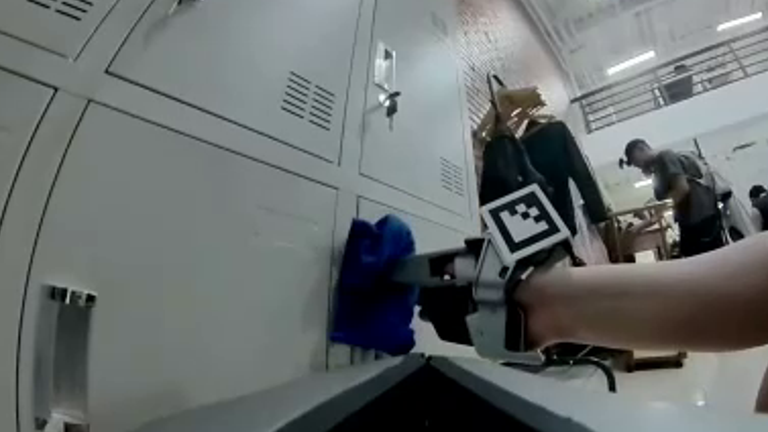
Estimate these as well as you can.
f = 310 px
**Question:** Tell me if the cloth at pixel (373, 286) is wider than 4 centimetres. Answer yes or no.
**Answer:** Yes.

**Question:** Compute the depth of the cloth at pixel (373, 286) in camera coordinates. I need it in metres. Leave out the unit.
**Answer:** 0.313

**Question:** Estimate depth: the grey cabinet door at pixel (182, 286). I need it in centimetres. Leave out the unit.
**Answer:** 20.4

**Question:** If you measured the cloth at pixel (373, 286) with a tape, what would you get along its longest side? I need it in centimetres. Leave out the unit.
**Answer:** 14.1

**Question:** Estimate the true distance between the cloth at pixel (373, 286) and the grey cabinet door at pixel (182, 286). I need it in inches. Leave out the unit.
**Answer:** 7.0

